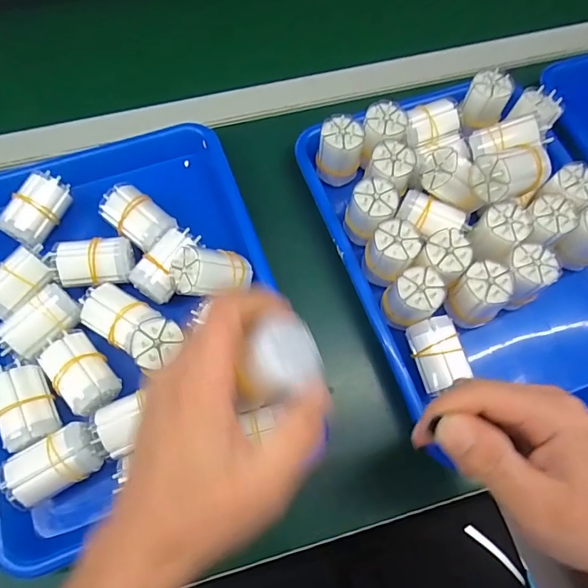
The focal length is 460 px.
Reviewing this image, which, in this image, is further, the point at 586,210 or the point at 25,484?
the point at 586,210

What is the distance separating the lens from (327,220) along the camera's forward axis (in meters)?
0.409

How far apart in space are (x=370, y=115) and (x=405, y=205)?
3.44 inches

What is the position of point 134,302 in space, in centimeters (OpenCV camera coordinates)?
(-12.8, 0.7, 36.8)

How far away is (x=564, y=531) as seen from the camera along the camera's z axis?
215 millimetres

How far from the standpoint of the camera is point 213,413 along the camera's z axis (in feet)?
0.678

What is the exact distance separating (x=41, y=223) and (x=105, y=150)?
0.091m

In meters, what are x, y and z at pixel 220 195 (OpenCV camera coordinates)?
(-0.069, -0.092, 0.429)

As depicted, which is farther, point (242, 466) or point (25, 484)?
point (25, 484)

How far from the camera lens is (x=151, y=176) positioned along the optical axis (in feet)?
1.493

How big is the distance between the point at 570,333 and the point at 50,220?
18.43 inches

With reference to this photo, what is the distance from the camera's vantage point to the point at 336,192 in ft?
1.474

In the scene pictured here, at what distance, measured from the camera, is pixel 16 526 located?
12.87 inches

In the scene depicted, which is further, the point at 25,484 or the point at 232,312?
the point at 25,484

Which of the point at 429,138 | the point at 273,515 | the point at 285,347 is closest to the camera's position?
the point at 273,515

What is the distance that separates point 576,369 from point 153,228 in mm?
383

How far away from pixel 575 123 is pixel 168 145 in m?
0.586

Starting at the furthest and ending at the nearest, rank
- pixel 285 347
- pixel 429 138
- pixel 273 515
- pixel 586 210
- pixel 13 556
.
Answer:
pixel 429 138 → pixel 586 210 → pixel 13 556 → pixel 285 347 → pixel 273 515

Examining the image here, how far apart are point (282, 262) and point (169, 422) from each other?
25.6cm

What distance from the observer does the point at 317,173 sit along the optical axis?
439 millimetres

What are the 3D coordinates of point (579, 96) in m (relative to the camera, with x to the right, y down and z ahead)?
(0.402, -0.277, 0.645)

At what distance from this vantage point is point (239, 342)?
0.709 ft

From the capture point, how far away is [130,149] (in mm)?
435
